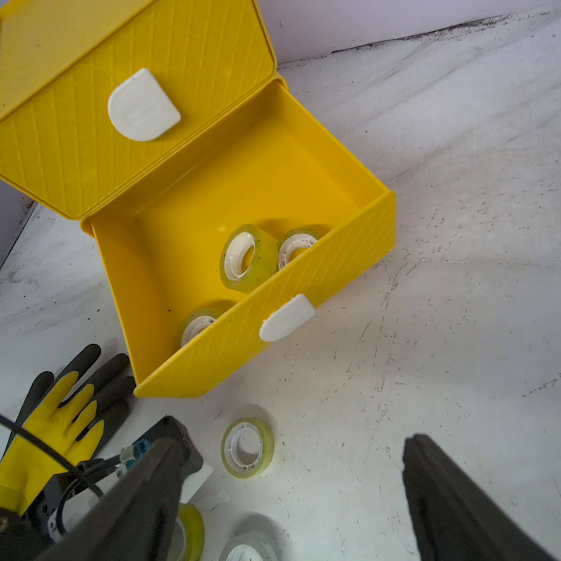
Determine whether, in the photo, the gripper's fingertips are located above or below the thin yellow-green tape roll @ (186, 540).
Above
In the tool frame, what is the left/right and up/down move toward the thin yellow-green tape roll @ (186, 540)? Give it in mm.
81 millimetres left; 197 millimetres down
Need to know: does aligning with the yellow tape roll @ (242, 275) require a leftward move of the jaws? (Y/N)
Y
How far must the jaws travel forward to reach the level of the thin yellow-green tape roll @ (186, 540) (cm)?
Approx. 7.0 centimetres
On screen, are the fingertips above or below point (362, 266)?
Below
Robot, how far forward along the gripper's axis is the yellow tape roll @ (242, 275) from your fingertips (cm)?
Approx. 13.8 centimetres
